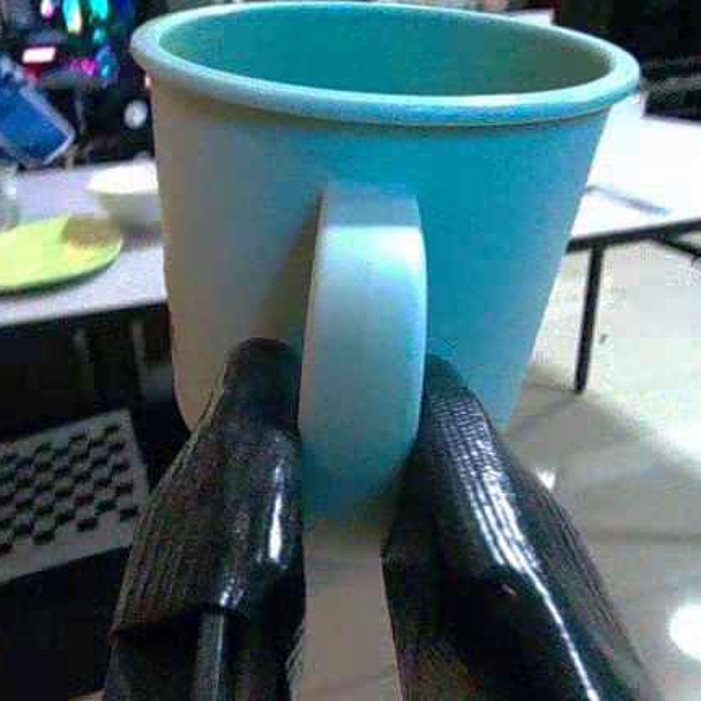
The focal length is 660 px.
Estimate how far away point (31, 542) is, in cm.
91.4
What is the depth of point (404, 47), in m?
0.152
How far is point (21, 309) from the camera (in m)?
0.558
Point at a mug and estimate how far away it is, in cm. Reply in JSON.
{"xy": [406, 213], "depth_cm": 8.1}
